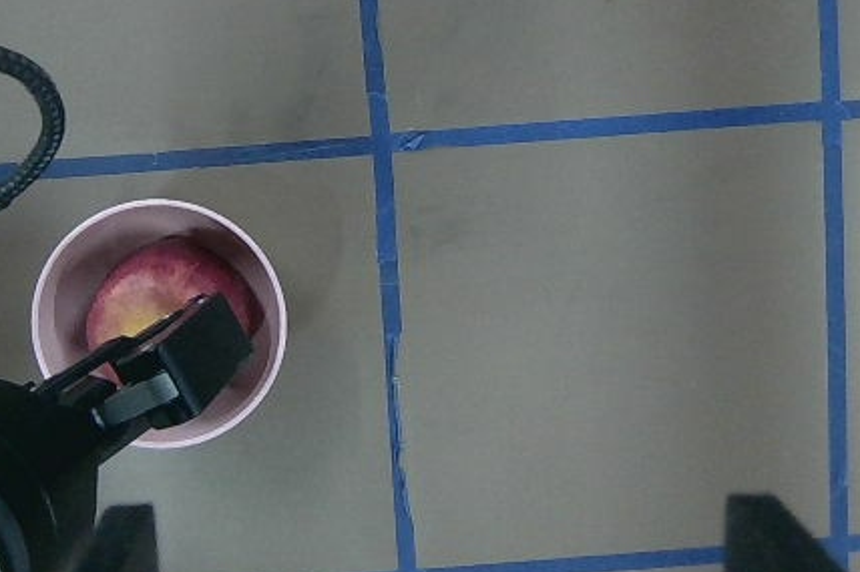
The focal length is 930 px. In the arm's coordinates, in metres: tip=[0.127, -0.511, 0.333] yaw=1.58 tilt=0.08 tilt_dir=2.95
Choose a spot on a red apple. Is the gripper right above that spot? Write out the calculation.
Red apple: at (171, 271)
Spot straight below the gripper: (385, 278)
Offset right in the picture: about -0.103 m
Offset up in the picture: about 0.011 m
Picture right, in the arm's axes = (cos(yaw), sin(yaw)) = (cos(1.58), sin(1.58)) = (-0.009, 1.000)
Picture up, in the arm's axes = (-sin(yaw), cos(yaw)) = (-1.000, -0.009)
Move = offset right * picture right + offset up * picture up = -0.103 * (-0.009, 1.000) + 0.011 * (-1.000, -0.009) = (-0.010, -0.103) m
New position = tip + move = (0.127, -0.511) + (-0.010, -0.103) = (0.117, -0.614) m
Distance to move = sqrt((-0.010)^2 + (-0.103)^2) = 0.103 m
Lined up (within 0.02 m)? 0.103 >= 0.02, so no
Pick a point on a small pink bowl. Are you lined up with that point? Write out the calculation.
Small pink bowl: at (87, 253)
Spot straight below the gripper: (385, 278)
Offset right in the picture: about -0.147 m
Offset up in the picture: about 0.019 m
Picture right, in the arm's axes = (cos(yaw), sin(yaw)) = (cos(1.58), sin(1.58)) = (-0.009, 1.000)
Picture up, in the arm's axes = (-sin(yaw), cos(yaw)) = (-1.000, -0.009)
Move = offset right * picture right + offset up * picture up = -0.147 * (-0.009, 1.000) + 0.019 * (-1.000, -0.009) = (-0.018, -0.147) m
New position = tip + move = (0.127, -0.511) + (-0.018, -0.147) = (0.109, -0.658) m
Distance to move = sqrt((-0.018)^2 + (-0.147)^2) = 0.148 m
Lined up (within 0.02 m)? 0.148 >= 0.02, so no
